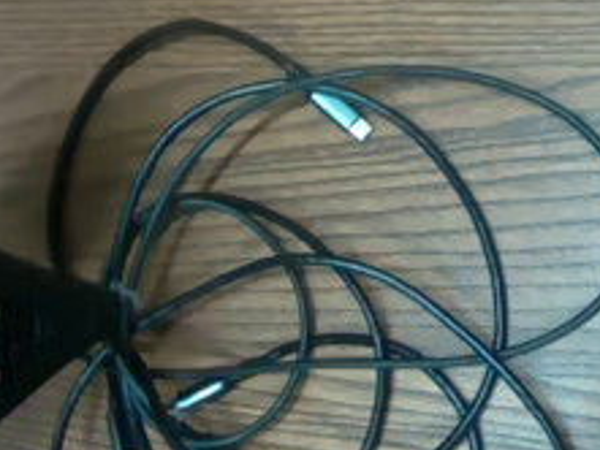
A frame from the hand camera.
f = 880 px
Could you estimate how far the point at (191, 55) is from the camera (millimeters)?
415 millimeters

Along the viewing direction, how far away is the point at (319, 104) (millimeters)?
381 millimeters

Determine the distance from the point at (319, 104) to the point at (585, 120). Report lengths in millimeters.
114 millimeters

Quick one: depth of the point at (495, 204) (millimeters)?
344 millimeters

